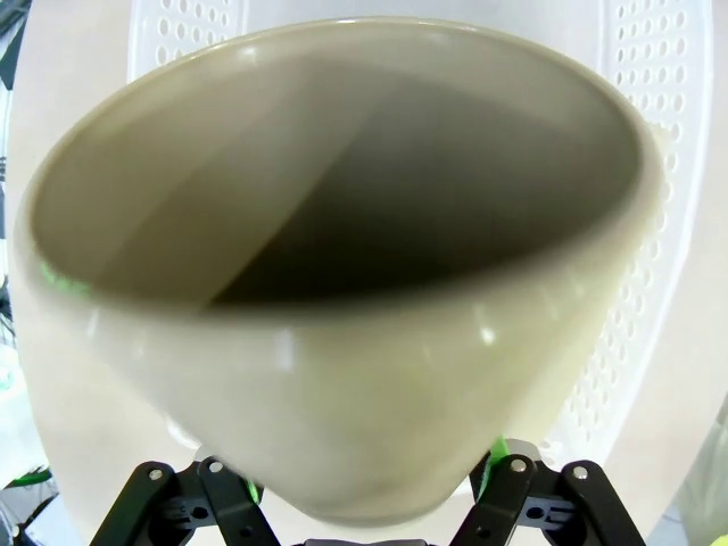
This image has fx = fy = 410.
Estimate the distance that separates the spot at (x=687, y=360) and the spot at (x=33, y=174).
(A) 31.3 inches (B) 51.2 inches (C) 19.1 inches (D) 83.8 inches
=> C
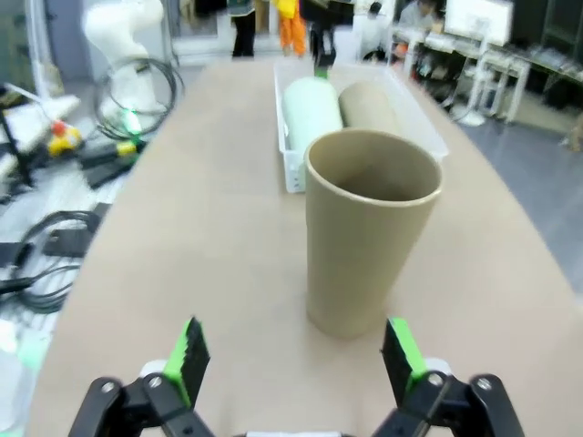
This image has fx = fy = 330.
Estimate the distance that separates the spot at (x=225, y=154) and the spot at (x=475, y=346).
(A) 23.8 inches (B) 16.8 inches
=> B
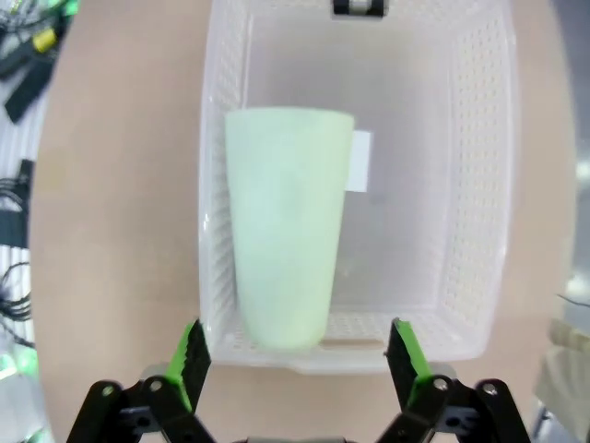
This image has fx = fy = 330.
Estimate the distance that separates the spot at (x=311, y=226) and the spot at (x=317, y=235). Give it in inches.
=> 0.3 inches
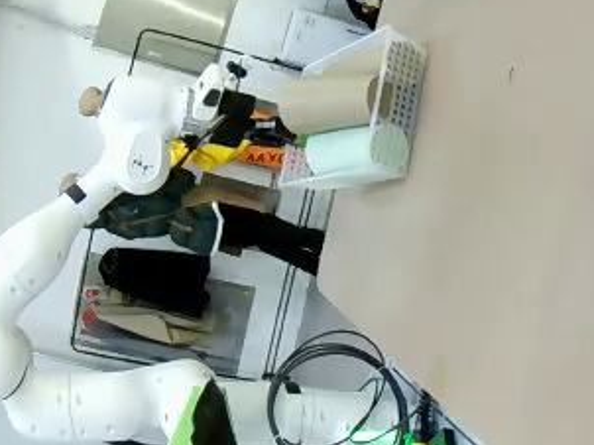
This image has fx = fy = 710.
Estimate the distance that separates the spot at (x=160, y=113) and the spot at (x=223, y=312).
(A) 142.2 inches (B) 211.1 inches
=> A
